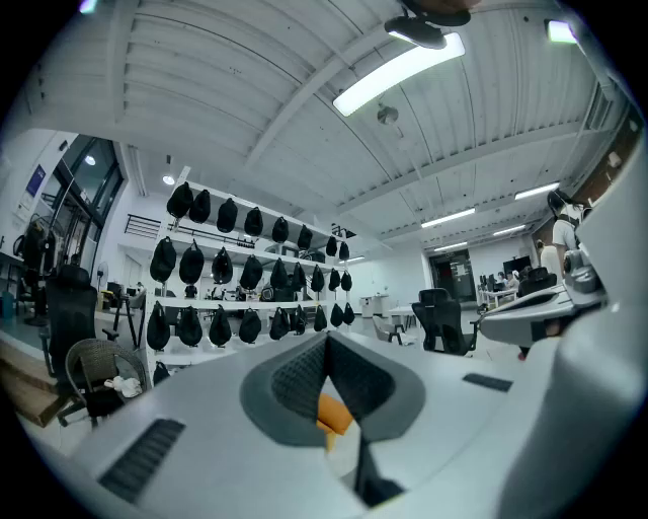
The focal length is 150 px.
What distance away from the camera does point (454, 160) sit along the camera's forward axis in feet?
5.287

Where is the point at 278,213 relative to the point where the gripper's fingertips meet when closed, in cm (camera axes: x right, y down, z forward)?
(-45.0, -47.8, 128.9)

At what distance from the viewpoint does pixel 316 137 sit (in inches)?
62.09

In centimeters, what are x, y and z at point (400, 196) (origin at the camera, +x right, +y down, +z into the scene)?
(147.7, -120.5, 269.3)

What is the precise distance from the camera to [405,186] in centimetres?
217.5

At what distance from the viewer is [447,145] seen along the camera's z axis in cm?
149.4

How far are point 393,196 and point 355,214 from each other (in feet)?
3.089

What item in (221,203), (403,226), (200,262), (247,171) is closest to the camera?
(200,262)

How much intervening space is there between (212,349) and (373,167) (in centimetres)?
284.2

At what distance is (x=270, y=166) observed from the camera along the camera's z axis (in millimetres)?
1962

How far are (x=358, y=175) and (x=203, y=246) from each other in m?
2.318

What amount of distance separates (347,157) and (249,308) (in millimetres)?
2167

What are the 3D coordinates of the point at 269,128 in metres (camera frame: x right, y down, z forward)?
(-0.561, -1.318, 1.225)

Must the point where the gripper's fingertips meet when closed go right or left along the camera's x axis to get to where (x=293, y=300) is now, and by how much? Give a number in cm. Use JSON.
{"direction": "left", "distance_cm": 34.9}

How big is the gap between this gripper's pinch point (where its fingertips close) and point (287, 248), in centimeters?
154.1

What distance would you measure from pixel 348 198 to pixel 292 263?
204.2 centimetres

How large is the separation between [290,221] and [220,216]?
67.6cm

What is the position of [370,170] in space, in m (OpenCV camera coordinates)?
(0.705, -1.360, 2.149)

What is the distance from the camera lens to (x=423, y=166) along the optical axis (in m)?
1.937

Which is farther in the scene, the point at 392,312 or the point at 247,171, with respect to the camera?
the point at 392,312

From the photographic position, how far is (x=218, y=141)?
138.1 cm

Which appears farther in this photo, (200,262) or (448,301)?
(448,301)

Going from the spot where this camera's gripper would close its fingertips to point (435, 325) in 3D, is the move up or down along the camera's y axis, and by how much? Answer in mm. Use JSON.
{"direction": "down", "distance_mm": 639}

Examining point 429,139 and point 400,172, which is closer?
point 429,139

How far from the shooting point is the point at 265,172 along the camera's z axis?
6.655ft

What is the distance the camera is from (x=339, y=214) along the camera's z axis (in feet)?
10.052

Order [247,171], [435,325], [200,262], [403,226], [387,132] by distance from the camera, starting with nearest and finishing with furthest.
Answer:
1. [200,262]
2. [435,325]
3. [387,132]
4. [247,171]
5. [403,226]
